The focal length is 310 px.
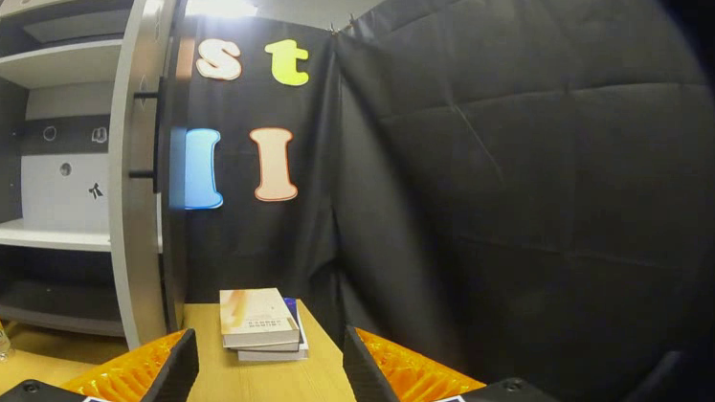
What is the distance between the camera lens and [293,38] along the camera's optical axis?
1234 mm

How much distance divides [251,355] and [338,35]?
1526 mm

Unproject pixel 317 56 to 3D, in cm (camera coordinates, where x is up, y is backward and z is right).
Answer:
(77.4, -129.1, -14.6)

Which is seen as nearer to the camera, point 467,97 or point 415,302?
point 467,97

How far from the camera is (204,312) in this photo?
31.85 inches

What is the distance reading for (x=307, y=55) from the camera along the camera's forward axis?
4.147ft

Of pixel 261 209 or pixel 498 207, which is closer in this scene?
pixel 498 207

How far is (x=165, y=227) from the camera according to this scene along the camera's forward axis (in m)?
0.446

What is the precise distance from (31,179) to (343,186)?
111.3cm

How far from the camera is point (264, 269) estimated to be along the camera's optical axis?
1069 mm

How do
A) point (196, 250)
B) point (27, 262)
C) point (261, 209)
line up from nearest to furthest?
point (27, 262) → point (196, 250) → point (261, 209)

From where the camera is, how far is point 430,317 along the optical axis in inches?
32.93

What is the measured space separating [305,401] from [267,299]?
35.7 centimetres

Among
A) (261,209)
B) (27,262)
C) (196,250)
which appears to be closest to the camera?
(27,262)

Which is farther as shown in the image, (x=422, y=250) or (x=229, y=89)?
(x=229, y=89)

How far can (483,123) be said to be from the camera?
0.728 meters

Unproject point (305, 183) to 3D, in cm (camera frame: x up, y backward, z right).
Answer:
(8.0, -119.9, -20.5)

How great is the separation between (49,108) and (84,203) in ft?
1.156

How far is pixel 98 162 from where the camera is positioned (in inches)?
22.66

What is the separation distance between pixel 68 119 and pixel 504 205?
1.175 metres

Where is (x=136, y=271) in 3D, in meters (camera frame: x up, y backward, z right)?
(-0.095, -0.270, -0.246)

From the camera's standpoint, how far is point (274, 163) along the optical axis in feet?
3.666

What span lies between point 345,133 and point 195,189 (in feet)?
2.153
